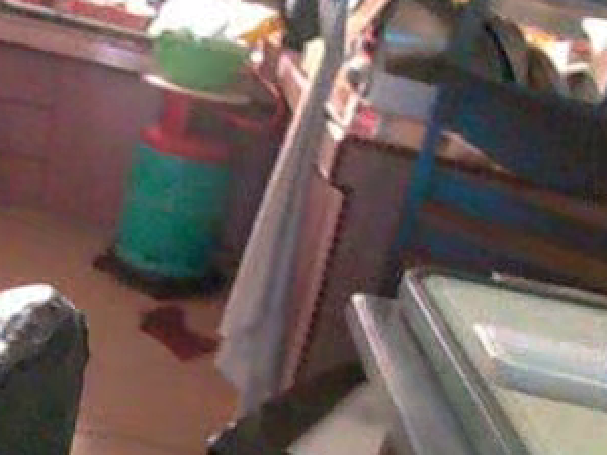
How far does the camera sit from the spot at pixel [314, 114]? 1.31 metres
Find the distance between the spot at pixel [383, 79] and the camera. 1.18 metres
Would you say the spot at pixel [512, 11] sits under 0.6 metres away from the camera? no
how far is the spot at pixel [512, 11] from the spot at pixel [601, 19] in real life 0.14 metres
Tell me how far into the scene the spot at pixel [601, 19] sits, measured from the camera. 1.21 metres
Any idea how far the spot at pixel [316, 290] is from the spot at pixel [314, 114]? 0.28 metres
camera distance: the spot at pixel [286, 445] less than the spot at pixel [296, 183]? yes
